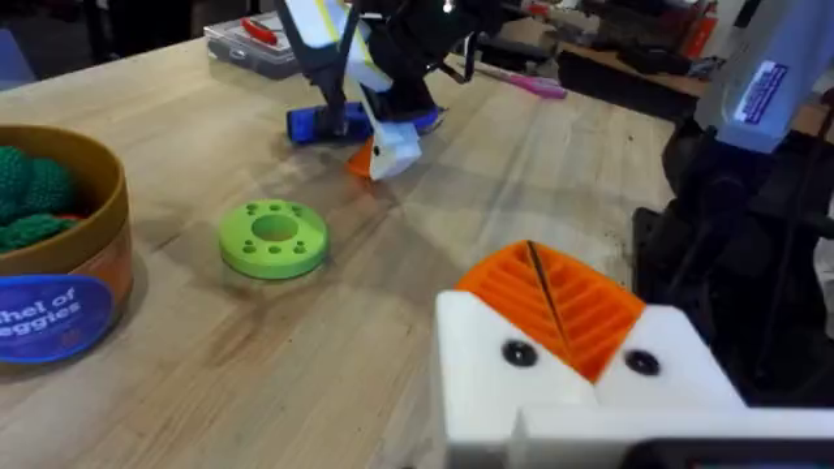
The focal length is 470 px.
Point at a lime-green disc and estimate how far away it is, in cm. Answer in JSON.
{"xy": [274, 229], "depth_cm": 41.2}
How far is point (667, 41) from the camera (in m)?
1.89
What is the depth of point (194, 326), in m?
0.33
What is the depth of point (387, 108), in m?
0.45
